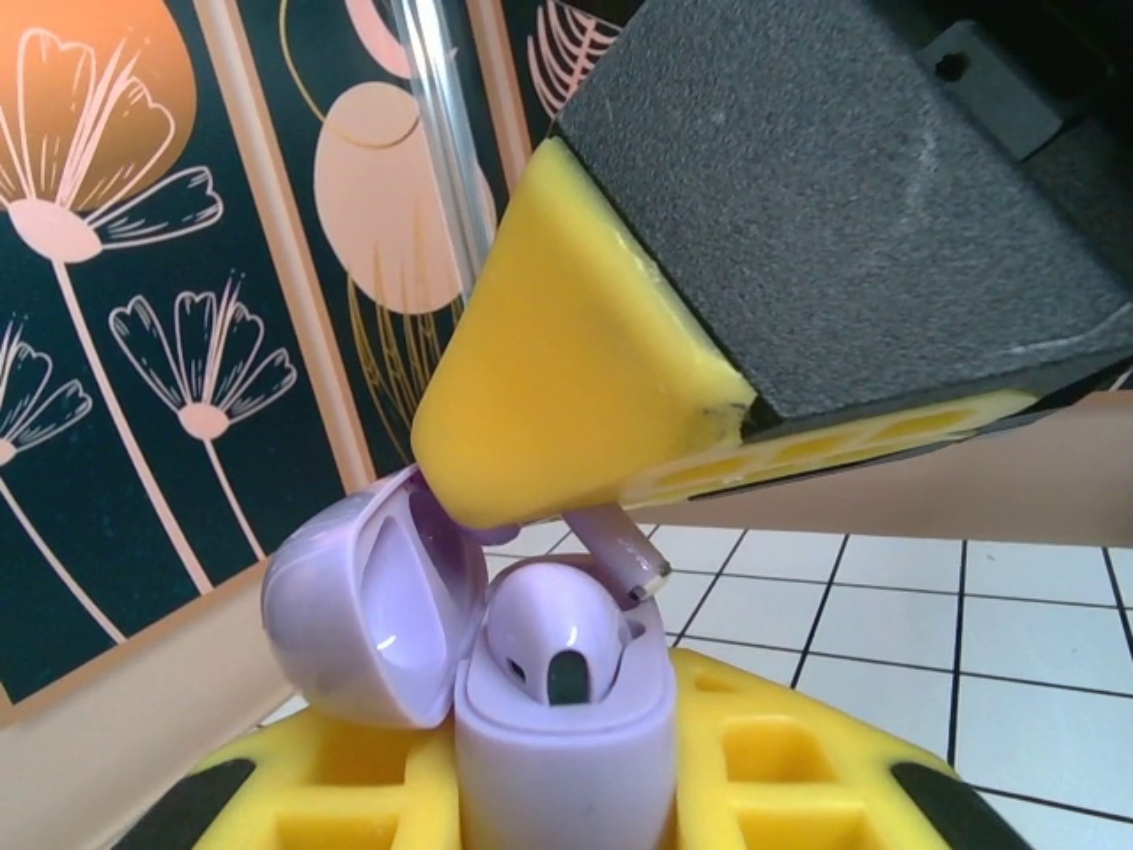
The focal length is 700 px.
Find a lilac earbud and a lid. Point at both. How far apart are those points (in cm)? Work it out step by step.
Lilac earbud: at (556, 627), depth ≈ 6.9 cm
Lid: at (372, 602), depth ≈ 7.2 cm
Offset in the image plane ≈ 1.9 cm
Depth offset = 7.2 − 6.9 = 0.3 cm
Distance = √(offset in the image plane² + depth offset²) = √(1.9² + 0.3²) = 1.9 cm
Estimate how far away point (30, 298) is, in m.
0.481
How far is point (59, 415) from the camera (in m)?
0.494
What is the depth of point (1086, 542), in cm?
63.8
